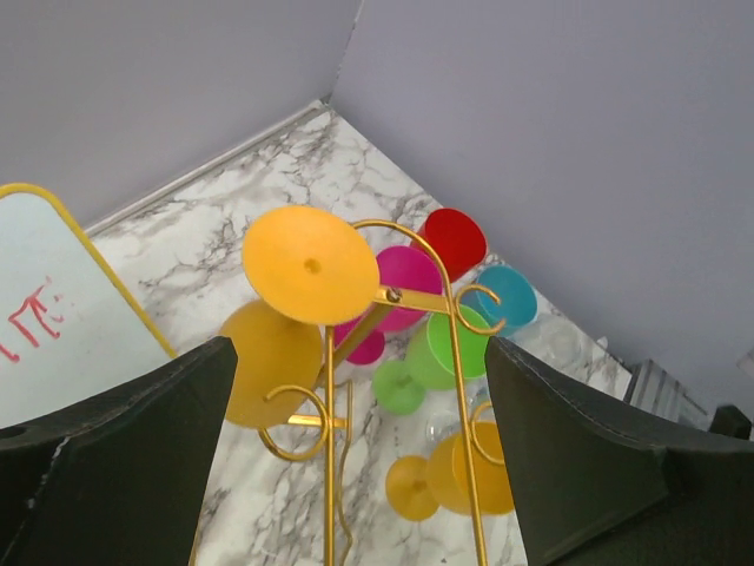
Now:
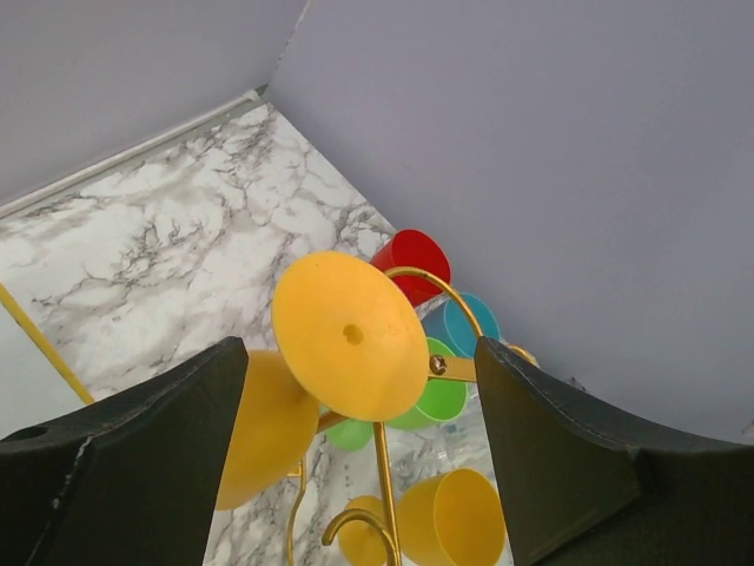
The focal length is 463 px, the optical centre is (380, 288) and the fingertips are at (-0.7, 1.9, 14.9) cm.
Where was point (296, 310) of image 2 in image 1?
[258, 249]
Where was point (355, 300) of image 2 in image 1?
[313, 239]
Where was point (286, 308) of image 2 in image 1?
[249, 248]
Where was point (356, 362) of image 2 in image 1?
[317, 287]
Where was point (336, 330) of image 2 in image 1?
[297, 264]
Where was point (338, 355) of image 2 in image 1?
[301, 284]
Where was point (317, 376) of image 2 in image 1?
[286, 301]
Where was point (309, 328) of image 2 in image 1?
[271, 260]
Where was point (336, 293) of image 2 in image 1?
[298, 236]
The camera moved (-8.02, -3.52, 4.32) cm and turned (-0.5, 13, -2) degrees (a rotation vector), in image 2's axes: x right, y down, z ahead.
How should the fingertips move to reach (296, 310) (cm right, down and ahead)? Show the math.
Same point in image 1: (258, 249)
Lens distortion: small
Without the rotation = (258, 249) rotated by (0.5, -13, 2) degrees = (138, 235)
Parallax in x = 138 - 296 = -158 px
Pixels from centre = 138 - 380 = -242 px
Depth = (focal length * move right - pixels from centre * move ahead) / parallax = (463 * (-8.02) - (-242) * 4.32) / (-158) = (-3713.26 - (-1045.44)) / (-158) = -2667.82 / (-158) = 16.9 cm
Right of the camera = (x - centre x) * depth / focal length = (296 - 380) * 16.9 / 463 = -3.1 cm
Down from the camera = (y - centre y) * depth / focal length = (310 - 288) * 16.9 / 463 = 0.8 cm
Offset = (right, down, depth) - fingertips = (-3.1, 0.8, 16.9) - (-0.7, 1.9, 14.9) = (-2.4, -1.1, 2.0) cm
Between the fingers? no
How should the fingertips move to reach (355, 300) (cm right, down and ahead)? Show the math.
Same point in image 1: (313, 239)
Lens distortion: small
Without the rotation = (313, 239) rotated by (0.5, -13, 2) degrees = (202, 227)
Parallax in x = 202 - 355 = -153 px
Pixels from centre = 202 - 380 = -178 px
Depth = (focal length * move right - pixels from centre * move ahead) / parallax = (463 * (-8.02) - (-178) * 4.32) / (-153) = (-3713.26 - (-768.96)) / (-153) = -2944.3 / (-153) = 19.2 cm
Right of the camera = (x - centre x) * depth / focal length = (355 - 380) * 19.2 / 463 = -1.0 cm
Down from the camera = (y - centre y) * depth / focal length = (300 - 288) * 19.2 / 463 = 0.5 cm
Offset = (right, down, depth) - fingertips = (-1.0, 0.5, 19.2) - (-0.7, 1.9, 14.9) = (-0.3, -1.4, 4.3) cm
Between the fingers? no
